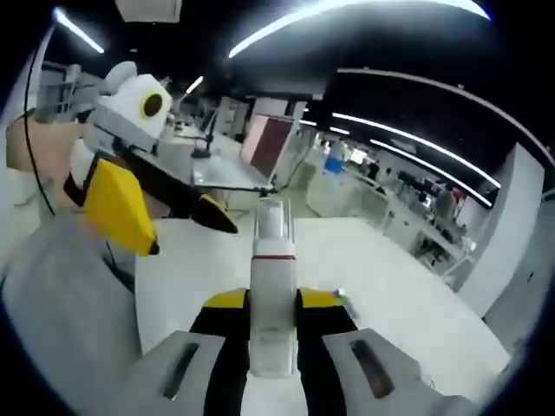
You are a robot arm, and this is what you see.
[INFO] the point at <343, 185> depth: 2574 millimeters.
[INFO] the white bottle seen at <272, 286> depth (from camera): 102 millimeters.
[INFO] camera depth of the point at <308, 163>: 3451 millimeters.
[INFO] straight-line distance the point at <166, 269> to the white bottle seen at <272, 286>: 342 millimeters.
